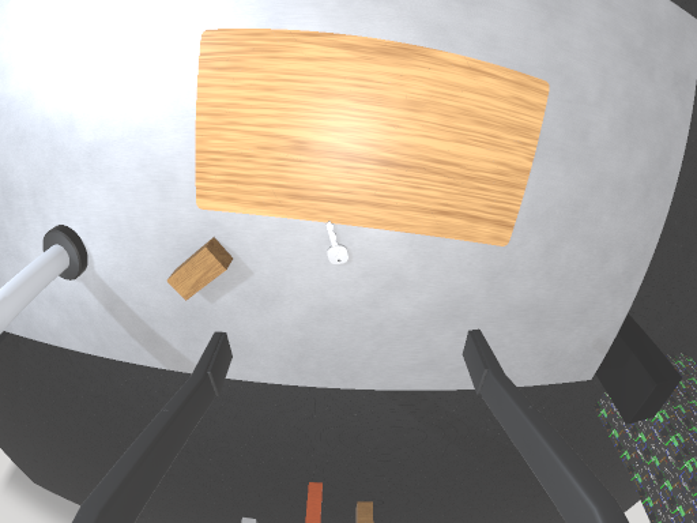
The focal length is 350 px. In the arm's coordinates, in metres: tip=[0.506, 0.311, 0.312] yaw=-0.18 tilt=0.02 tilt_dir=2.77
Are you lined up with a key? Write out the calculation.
Key: pixel (335, 248)
Going straight down, the gripper lands at: (350, 167)
Offset right in the image ≈ -0.019 m
Offset up in the image ≈ -0.101 m
Image right, in the arm's axes = (cos(yaw), sin(yaw)) = (cos(-0.18), sin(-0.18)) = (0.984, -0.179)
Image up, in the arm's axes = (-sin(yaw), cos(yaw)) = (0.179, 0.984)
Move = offset right * image right + offset up * image up = -0.019 * (0.984, -0.179) + (-0.101) * (0.179, 0.984) = (-0.037, -0.096) m
Target = tip + move = (0.506, 0.311) + (-0.037, -0.096) = (0.469, 0.215) m
Distance to move = sqrt((-0.037)^2 + (-0.096)^2) = 0.103 m
Lined up (within 0.02 m)? 0.103 >= 0.02, so no
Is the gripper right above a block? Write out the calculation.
Block: pixel (200, 268)
Going straight down, the gripper lands at: (350, 167)
Offset right in the image ≈ -0.190 m
Offset up in the image ≈ -0.116 m
Image right, in the arm's axes = (cos(yaw), sin(yaw)) = (cos(-0.18), sin(-0.18)) = (0.984, -0.179)
Image up, in the arm's axes = (-sin(yaw), cos(yaw)) = (0.179, 0.984)
Move = offset right * image right + offset up * image up = -0.190 * (0.984, -0.179) + (-0.116) * (0.179, 0.984) = (-0.208, -0.080) m
Target = tip + move = (0.506, 0.311) + (-0.208, -0.080) = (0.298, 0.231) m
Distance to move = sqrt((-0.208)^2 + (-0.080)^2) = 0.223 m
Lined up (within 0.02 m)? 0.223 >= 0.02, so no
